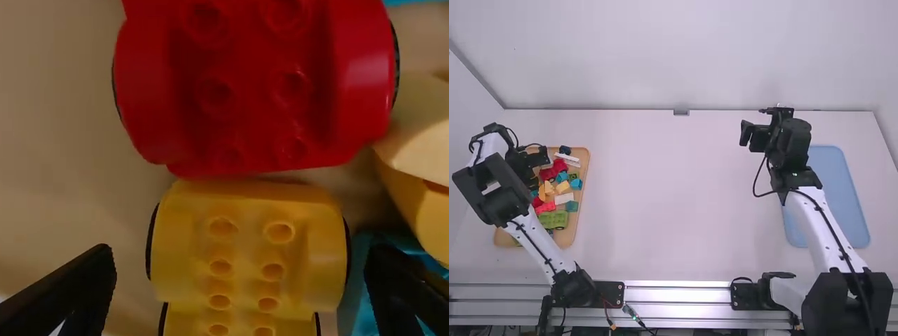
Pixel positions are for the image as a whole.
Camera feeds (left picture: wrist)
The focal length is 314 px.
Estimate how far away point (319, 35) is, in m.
0.062
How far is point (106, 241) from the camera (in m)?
0.128
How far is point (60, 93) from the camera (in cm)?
9.8
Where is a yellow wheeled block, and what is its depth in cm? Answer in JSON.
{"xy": [247, 244], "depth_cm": 8.9}
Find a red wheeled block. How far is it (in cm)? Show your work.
Position in the image: (251, 84)
Edge pixels: (114, 65), (394, 58)
Size in the image = sqrt((394 - 114)^2 + (65 - 58)^2) = 280 px
True size: about 5.5 cm
Distance = focal length * true size / size in the image = 314 * 5.5 / 280 = 6.2 cm
